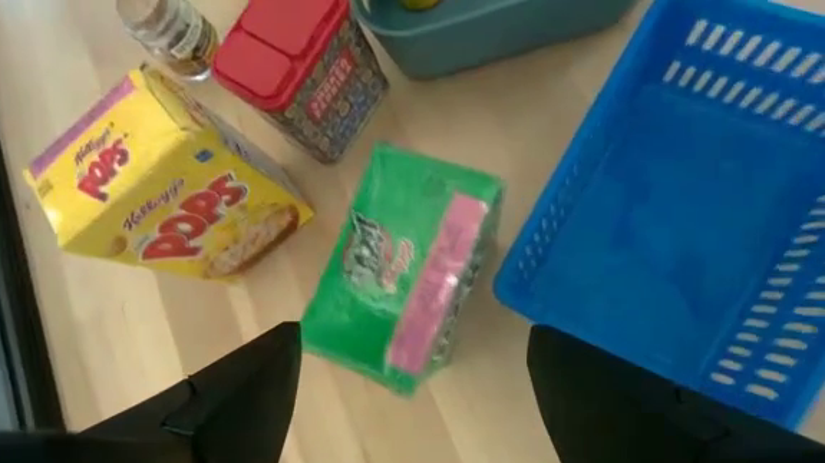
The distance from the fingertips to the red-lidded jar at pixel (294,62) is 6.1 in.
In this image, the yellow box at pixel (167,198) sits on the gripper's left.
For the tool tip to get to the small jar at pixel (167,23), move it 5.2 in left, 3.8 in up and 8.3 in forward.
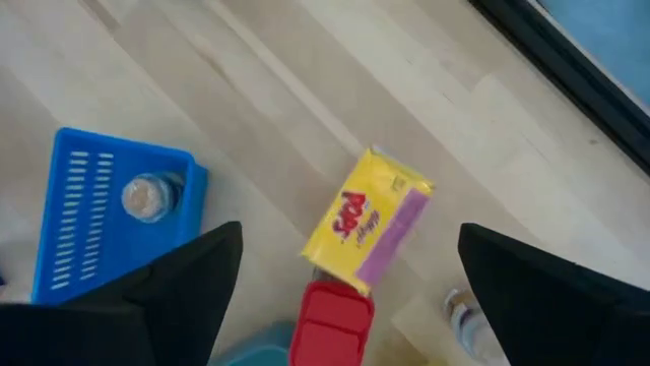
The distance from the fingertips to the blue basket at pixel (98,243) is 11.6 in.
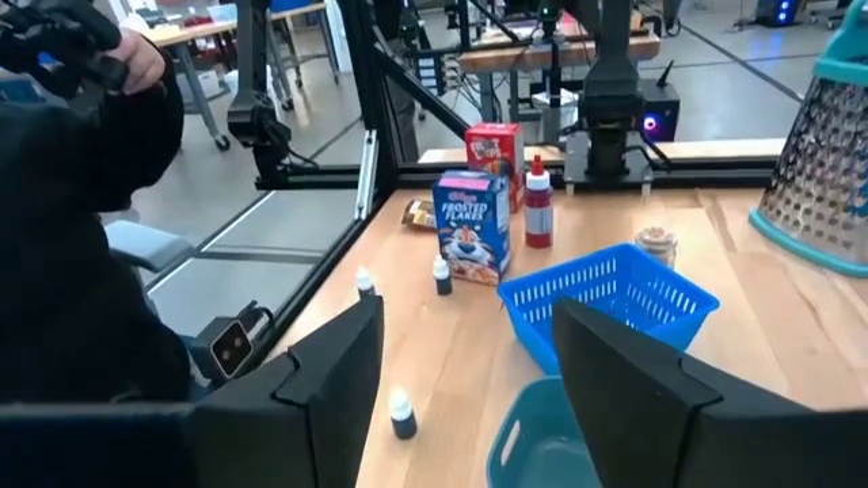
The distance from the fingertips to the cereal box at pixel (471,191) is 14.1 in.
